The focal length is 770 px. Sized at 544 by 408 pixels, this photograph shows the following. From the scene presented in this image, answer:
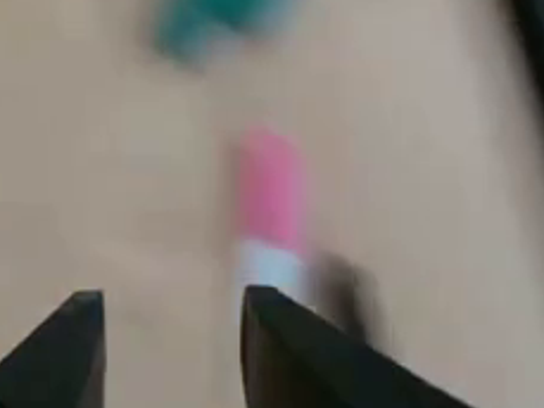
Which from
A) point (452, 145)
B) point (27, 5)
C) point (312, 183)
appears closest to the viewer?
point (27, 5)

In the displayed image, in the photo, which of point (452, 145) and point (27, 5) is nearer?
point (27, 5)

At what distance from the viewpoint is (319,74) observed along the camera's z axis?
289 millimetres

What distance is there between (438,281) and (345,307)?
1.71 inches

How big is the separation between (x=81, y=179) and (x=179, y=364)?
0.205 feet

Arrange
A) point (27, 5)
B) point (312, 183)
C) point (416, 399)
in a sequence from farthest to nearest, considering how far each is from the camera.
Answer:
point (312, 183) → point (27, 5) → point (416, 399)

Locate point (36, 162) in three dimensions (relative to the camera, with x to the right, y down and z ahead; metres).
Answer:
(-0.069, -0.012, 0.218)

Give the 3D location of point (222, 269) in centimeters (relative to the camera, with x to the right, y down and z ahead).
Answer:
(-1.6, 2.1, 24.5)

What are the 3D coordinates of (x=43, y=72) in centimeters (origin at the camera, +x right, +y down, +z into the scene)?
(-7.0, -4.1, 22.7)

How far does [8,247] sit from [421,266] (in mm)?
152

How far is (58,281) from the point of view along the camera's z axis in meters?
0.213

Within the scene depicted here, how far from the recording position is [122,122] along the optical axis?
0.780 ft

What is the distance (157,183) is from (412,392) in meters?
0.170

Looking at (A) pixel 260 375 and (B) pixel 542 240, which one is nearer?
(A) pixel 260 375

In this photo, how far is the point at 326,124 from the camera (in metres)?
0.285

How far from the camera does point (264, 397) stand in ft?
0.310

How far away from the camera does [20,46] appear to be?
0.735 feet

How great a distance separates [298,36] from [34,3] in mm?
101

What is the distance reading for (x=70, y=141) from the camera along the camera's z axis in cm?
22.6

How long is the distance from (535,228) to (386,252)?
3.06 inches

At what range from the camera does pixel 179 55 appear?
0.256 metres

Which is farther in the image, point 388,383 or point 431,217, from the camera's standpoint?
point 431,217

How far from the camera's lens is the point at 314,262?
0.267 m
